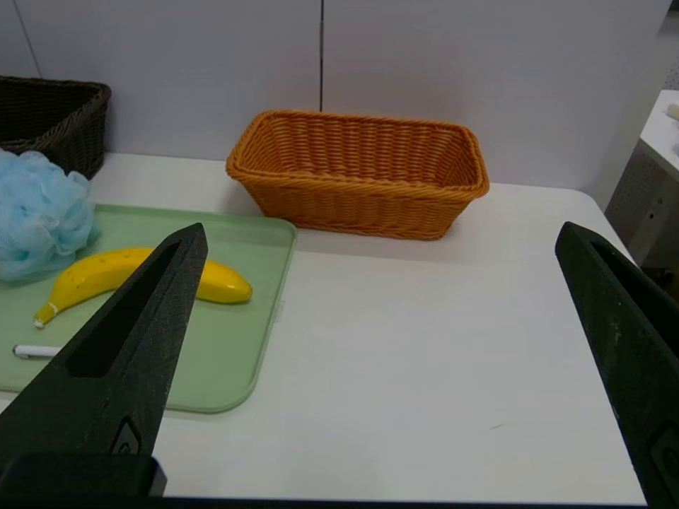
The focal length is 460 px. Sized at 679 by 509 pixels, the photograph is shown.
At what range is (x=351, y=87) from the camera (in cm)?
61.3

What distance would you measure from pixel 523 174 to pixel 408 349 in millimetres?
377

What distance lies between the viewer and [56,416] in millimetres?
65

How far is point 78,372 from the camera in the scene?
0.08 m

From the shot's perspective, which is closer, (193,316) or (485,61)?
(193,316)

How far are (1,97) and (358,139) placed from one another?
516 mm

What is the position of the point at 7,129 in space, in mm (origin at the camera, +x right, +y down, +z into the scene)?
(-496, -188, 681)

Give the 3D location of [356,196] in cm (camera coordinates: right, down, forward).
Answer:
(1.8, -6.3, 49.9)

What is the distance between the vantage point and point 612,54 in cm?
55.7

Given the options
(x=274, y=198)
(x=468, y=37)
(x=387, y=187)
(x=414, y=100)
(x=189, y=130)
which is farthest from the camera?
(x=189, y=130)

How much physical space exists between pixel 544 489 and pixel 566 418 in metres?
0.07

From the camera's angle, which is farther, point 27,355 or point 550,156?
point 550,156

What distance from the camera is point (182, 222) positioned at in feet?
1.83

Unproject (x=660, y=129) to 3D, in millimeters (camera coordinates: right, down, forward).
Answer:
(608, -238, 864)

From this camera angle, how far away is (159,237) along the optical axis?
0.53m

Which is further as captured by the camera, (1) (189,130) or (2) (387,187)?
(1) (189,130)

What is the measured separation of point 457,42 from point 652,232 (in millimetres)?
648

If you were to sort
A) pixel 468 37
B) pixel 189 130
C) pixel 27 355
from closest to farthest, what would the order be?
pixel 27 355 → pixel 468 37 → pixel 189 130

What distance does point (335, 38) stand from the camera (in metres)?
0.58

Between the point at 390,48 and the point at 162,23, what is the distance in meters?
0.29

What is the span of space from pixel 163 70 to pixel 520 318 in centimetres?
55.0

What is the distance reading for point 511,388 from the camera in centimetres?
38.8

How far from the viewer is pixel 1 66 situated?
644 millimetres
